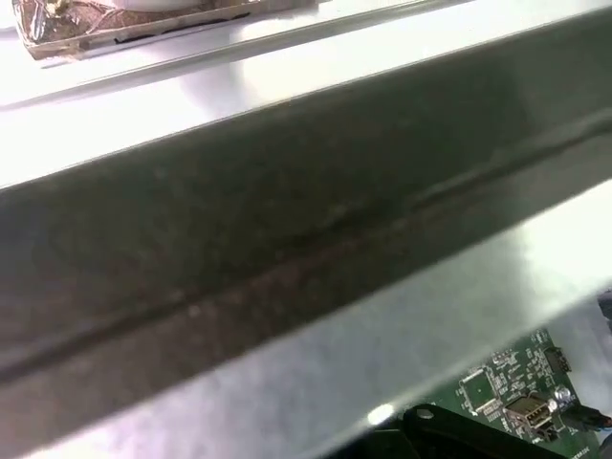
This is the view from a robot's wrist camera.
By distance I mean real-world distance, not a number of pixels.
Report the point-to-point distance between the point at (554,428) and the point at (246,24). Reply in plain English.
Measured in 3D, the distance from the point at (554,428) to the point at (246,24) is 26.4 centimeters.
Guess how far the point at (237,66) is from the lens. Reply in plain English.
The picture puts the point at (237,66) at a depth of 20.9 centimeters.
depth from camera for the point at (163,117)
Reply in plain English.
The point at (163,117) has a depth from the camera of 19.5 centimeters.
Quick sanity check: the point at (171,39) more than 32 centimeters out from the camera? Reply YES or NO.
NO
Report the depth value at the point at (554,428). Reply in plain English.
In camera coordinates, the point at (554,428) has a depth of 18.2 centimeters.
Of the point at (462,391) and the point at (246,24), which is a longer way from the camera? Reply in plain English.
Comparing the point at (246,24) and the point at (462,391), the more distant object is the point at (246,24).
